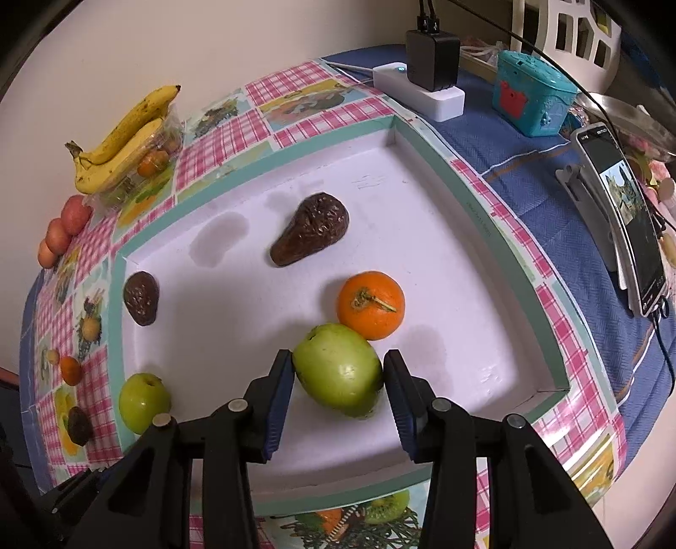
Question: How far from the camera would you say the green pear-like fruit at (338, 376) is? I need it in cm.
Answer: Roughly 9.9 centimeters.

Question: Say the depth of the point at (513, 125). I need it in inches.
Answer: Roughly 7.5 inches.

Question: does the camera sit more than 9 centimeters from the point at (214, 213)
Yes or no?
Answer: Yes.

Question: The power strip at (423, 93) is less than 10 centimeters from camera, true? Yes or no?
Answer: No.

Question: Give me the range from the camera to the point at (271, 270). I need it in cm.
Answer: Roughly 17.4 centimeters.

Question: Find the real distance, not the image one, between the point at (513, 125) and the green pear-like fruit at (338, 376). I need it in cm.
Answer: Roughly 30.1 centimeters.

